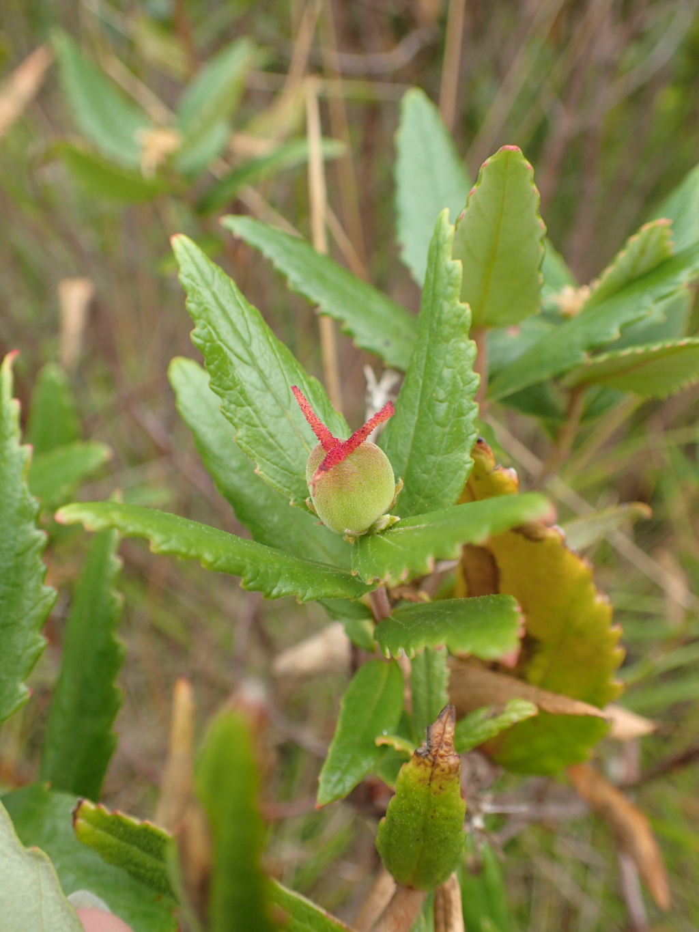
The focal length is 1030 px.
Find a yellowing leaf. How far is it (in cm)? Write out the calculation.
Location: (549, 628)
Edge pixels: (484, 444), (577, 760)
Apparent span = sqrt((577 - 484)^2 + (760 - 444)^2) = 329 px
True span ≈ 5.3 cm
Distance from the camera = focal length * true span / apparent span = 1030 * 5.3 / 329 = 16.6 cm
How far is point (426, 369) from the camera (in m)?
0.143
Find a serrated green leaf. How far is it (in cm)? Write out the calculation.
Location: (218, 552)
Edge pixels: (64, 507), (364, 594)
Apparent span = sqrt((364 - 64)^2 + (594 - 507)^2) = 312 px
True span ≈ 3.8 cm
Distance from the camera = focal length * true span / apparent span = 1030 * 3.8 / 312 = 12.5 cm
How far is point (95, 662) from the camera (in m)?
0.181
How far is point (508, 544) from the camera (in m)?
0.157
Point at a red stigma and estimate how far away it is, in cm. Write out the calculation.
Location: (333, 442)
Edge pixels: (316, 435), (392, 416)
Apparent span = sqrt((392 - 316)^2 + (435 - 416)^2) = 78 px
True span ≈ 1.0 cm
Distance from the camera = focal length * true span / apparent span = 1030 * 1.0 / 78 = 13.2 cm
